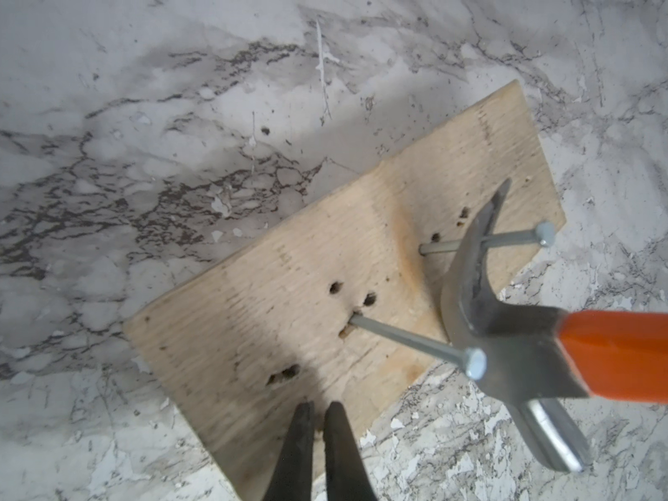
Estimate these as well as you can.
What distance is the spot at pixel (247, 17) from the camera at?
Approx. 0.123 meters.
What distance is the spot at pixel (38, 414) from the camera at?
Approx. 0.091 meters.
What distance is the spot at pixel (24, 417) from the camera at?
Approx. 0.089 meters.
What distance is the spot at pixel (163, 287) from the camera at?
Approx. 0.108 meters.
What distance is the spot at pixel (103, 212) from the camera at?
Approx. 0.100 meters.
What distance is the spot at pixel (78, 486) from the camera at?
Approx. 0.096 meters.
